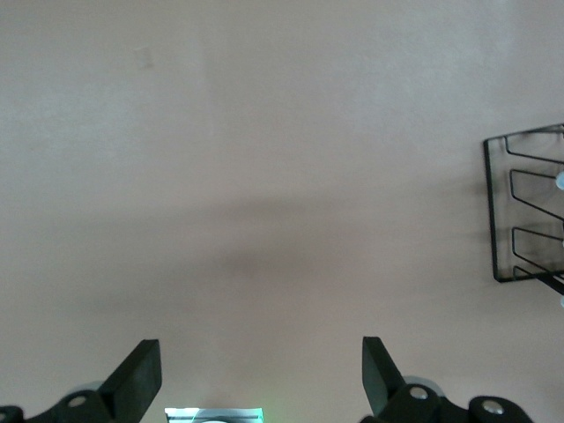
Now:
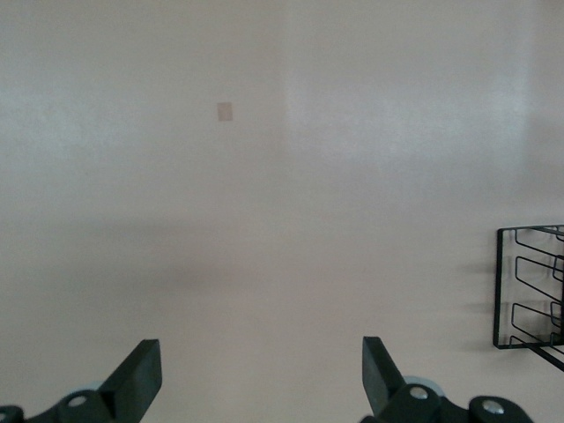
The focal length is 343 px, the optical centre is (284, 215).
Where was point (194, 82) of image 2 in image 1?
[105, 30]
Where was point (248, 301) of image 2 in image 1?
[210, 256]
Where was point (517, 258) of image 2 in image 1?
[512, 172]
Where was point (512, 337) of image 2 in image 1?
[515, 268]
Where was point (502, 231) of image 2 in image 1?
[488, 142]
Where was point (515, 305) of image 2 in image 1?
[514, 229]
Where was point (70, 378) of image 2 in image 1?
[67, 343]
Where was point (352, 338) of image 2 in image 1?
[326, 285]
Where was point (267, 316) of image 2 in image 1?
[231, 270]
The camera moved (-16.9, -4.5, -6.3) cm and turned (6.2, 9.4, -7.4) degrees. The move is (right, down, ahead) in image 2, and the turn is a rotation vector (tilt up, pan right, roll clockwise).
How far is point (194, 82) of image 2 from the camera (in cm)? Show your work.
In image 1: (105, 30)
Lens distortion: small
With the camera's turn undone = (105, 30) rotated by (-6.2, -9.4, 7.4) degrees = (65, 35)
Disparity in x = 65 - 194 = -129 px
Pixels from centre = 65 - 284 = -219 px
Depth = (focal length × move right - pixels from centre × move ahead) / disparity = (343 × (-16.9) - (-219) × (-6.3)) / (-129) = (-5796.7 - 1379.7) / (-129) = -7176.4 / (-129) = 55.6 cm
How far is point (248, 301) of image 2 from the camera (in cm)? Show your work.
In image 1: (210, 256)
Lens distortion: small
With the camera's turn undone = (210, 256) rotated by (-6.2, -9.4, 7.4) degrees = (139, 283)
Disparity in x = 139 - 248 = -109 px
Pixels from centre = 139 - 284 = -145 px
Depth = (focal length × move right - pixels from centre × move ahead) / disparity = (343 × (-16.9) - (-145) × (-6.3)) / (-109) = (-5796.7 - 913.5) / (-109) = -6710.2 / (-109) = 61.6 cm
